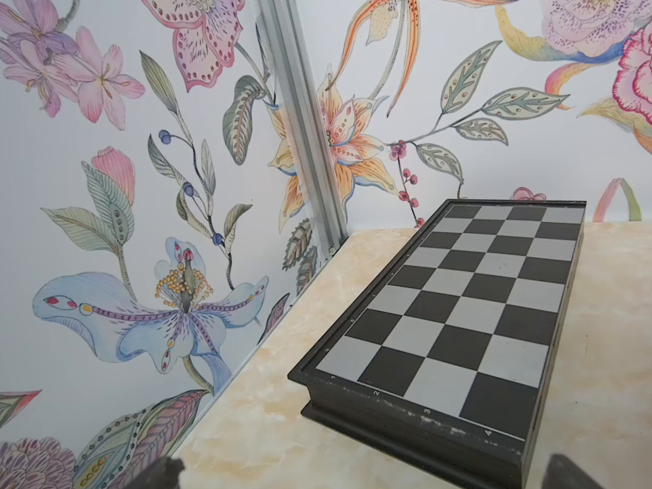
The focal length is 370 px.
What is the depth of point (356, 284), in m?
0.429
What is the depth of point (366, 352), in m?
0.271
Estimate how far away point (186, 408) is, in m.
0.361
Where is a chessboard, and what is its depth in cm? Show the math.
Position in the image: (462, 313)
Endpoints: (347, 309), (554, 357)
Size in the image = √((554 − 347)² + (357 − 309)²) = 212 px
Physical size ≈ 15.8 cm
Distance = focal length × physical size / size in the image = 370 × 15.8 / 212 = 27.6 cm
